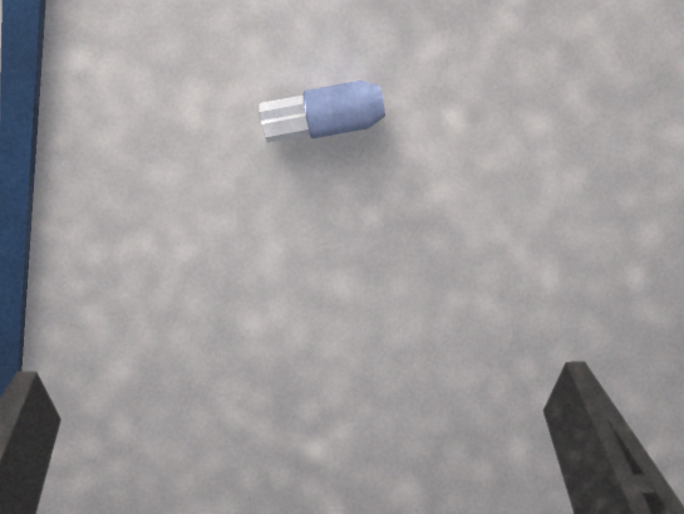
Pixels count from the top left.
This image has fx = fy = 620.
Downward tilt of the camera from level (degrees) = 50
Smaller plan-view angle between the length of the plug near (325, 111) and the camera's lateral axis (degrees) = 8
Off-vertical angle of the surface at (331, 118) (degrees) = 89
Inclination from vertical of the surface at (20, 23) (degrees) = 90
